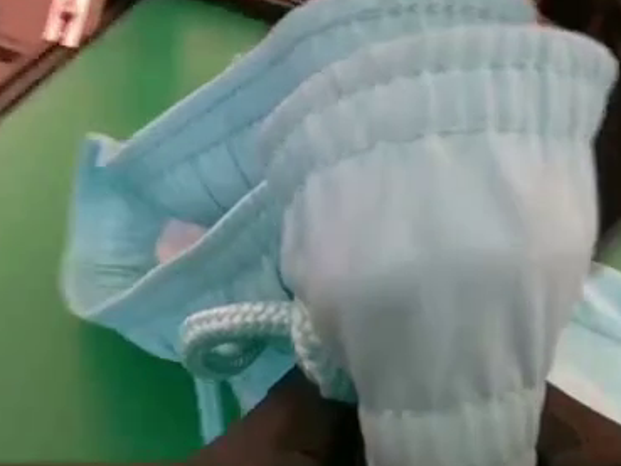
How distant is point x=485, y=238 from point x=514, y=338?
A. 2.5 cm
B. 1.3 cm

B

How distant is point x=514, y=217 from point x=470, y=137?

1.1 cm

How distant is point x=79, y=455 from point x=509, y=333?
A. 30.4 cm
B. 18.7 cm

B

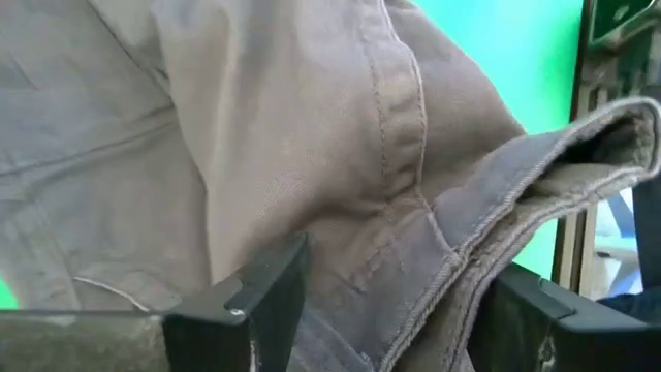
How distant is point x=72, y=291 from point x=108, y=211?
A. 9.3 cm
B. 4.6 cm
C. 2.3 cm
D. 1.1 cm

B

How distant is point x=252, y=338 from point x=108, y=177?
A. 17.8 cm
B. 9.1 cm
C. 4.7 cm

A

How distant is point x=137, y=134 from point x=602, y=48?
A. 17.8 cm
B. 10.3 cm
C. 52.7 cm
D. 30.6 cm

D

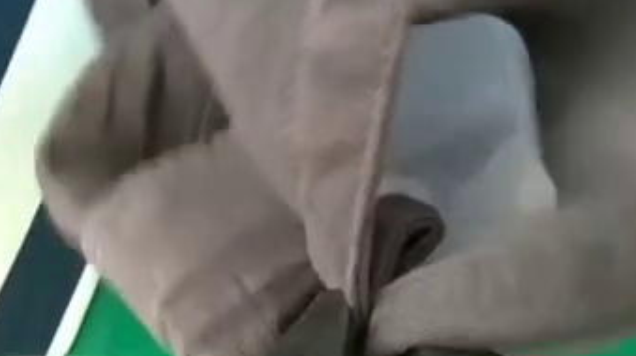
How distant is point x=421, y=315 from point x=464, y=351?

1.1 cm

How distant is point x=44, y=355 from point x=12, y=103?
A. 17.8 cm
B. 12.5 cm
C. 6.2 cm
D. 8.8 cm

A

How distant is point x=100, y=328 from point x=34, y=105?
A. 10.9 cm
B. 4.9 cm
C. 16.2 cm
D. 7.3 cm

C

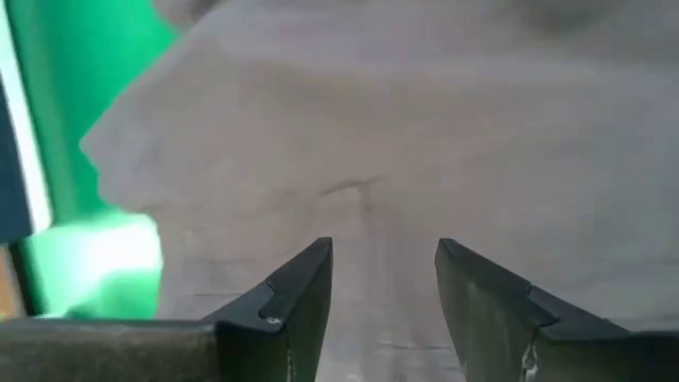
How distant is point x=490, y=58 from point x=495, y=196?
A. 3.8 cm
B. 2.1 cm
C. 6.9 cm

C

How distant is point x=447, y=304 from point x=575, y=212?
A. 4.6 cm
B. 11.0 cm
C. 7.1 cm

B

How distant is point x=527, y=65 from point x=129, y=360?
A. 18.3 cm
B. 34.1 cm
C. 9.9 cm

A

